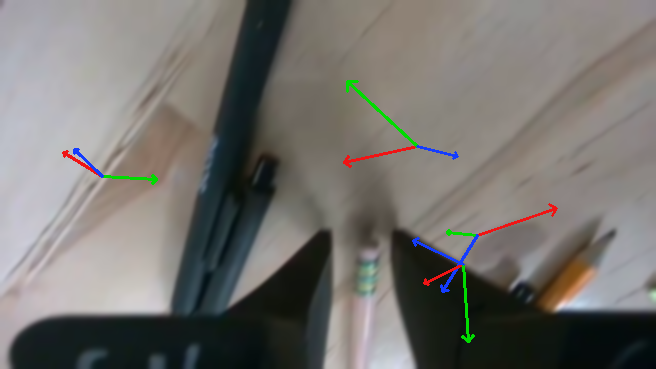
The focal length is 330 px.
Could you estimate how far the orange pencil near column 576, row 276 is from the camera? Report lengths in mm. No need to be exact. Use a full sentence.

From the lens, the orange pencil near column 576, row 276 is about 111 millimeters away.

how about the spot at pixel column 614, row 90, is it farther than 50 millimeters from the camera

Yes

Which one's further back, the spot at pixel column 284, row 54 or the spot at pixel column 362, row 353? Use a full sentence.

For the spot at pixel column 284, row 54 versus the spot at pixel column 362, row 353, the deeper object is the spot at pixel column 362, row 353.

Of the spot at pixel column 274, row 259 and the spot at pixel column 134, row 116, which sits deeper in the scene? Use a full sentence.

Of the spot at pixel column 274, row 259 and the spot at pixel column 134, row 116, the more remote from the camera is the spot at pixel column 274, row 259.

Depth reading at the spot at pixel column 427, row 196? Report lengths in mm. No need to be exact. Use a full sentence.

In camera coordinates, the spot at pixel column 427, row 196 has a depth of 105 millimeters.

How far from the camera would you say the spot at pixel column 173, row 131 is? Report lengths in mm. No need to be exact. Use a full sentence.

The spot at pixel column 173, row 131 lies at roughly 98 millimeters from the camera.

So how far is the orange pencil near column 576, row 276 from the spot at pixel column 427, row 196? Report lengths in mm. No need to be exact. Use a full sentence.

From the orange pencil near column 576, row 276 to the spot at pixel column 427, row 196 it is 59 millimeters.

